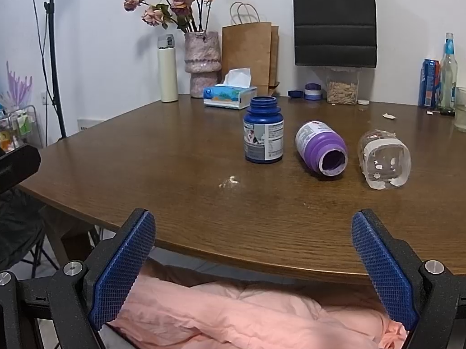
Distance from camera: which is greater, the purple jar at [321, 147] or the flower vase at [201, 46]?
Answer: flower vase
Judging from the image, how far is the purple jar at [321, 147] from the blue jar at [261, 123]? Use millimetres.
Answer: 99
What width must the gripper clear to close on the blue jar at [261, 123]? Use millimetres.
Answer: 60
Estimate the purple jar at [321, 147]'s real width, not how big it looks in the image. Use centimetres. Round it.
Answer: 6
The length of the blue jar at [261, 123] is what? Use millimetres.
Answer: 102
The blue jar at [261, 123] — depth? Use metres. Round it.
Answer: 0.41
